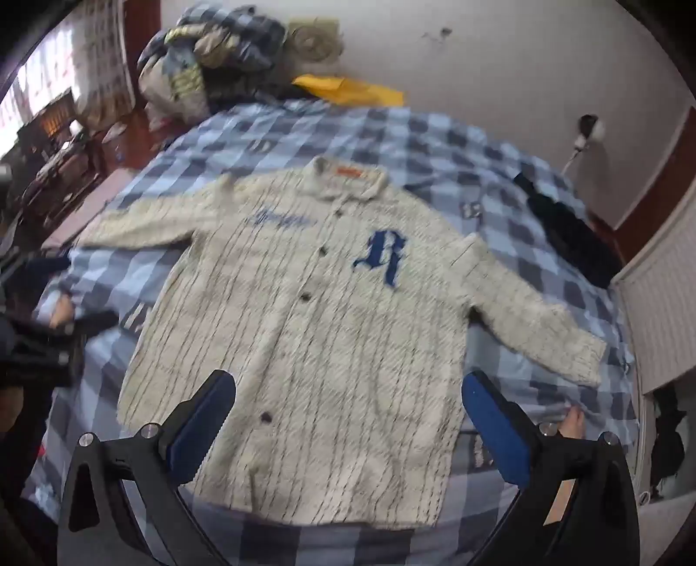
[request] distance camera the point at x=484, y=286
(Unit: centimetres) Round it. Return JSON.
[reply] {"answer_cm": 45}
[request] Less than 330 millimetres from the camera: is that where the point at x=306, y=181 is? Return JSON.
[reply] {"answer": false}
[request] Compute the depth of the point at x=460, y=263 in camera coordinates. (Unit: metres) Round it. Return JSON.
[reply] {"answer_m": 0.47}
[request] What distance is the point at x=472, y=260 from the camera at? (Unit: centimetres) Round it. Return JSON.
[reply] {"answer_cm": 47}
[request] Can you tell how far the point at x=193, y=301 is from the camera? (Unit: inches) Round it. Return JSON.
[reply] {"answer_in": 15}
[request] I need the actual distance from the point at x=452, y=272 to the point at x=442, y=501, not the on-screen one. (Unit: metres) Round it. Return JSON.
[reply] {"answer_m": 0.38}
